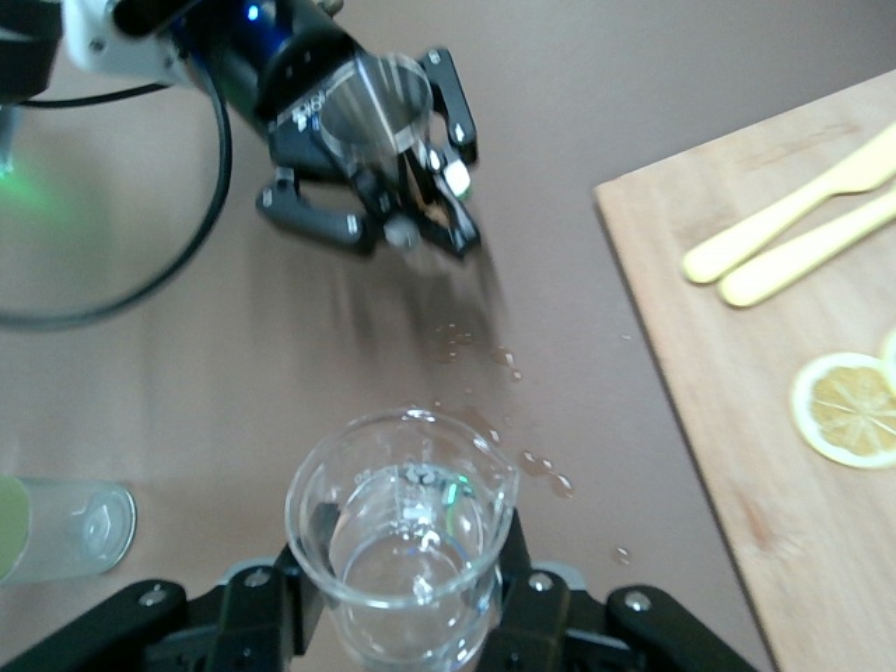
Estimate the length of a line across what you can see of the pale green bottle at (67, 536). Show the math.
Physical size ≈ 6.9 cm
Edges: (67, 479), (67, 576)
Size in pixels = 576 − 479 = 97 px
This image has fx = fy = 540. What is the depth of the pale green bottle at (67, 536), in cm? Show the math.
Depth = focal length × physical size / size in pixels = 540 × 6.9 / 97 = 38.4 cm
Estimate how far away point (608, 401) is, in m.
0.336
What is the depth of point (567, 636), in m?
0.104
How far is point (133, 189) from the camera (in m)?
0.538
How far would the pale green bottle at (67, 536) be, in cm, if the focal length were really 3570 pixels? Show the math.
Depth = focal length × physical size / size in pixels = 3570 × 6.9 / 97 = 253.9 cm
